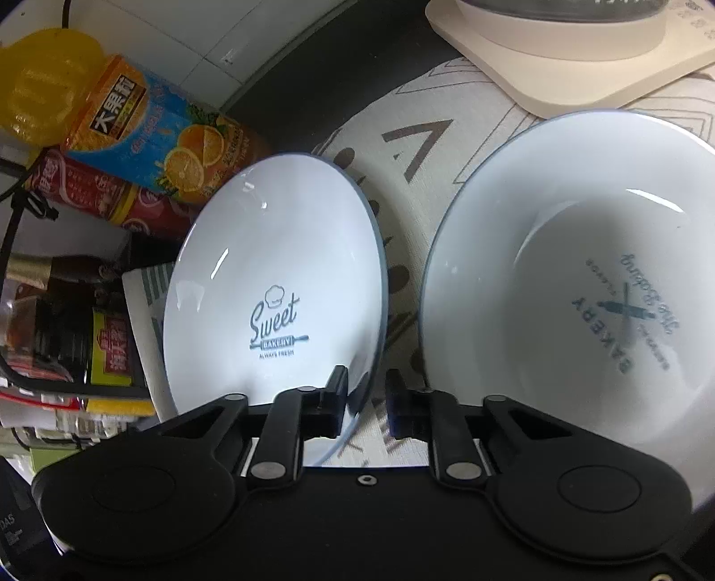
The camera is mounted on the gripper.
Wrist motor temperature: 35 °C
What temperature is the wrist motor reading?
35 °C
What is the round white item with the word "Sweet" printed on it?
A plate
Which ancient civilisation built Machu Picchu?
The Inca
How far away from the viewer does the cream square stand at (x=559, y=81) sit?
Maybe 0.116 m.
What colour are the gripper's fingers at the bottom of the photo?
Black
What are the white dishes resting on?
A patterned cloth or mat
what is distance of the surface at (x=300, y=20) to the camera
That's 0.198 m.
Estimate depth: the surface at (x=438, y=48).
The depth is 0.178 m.
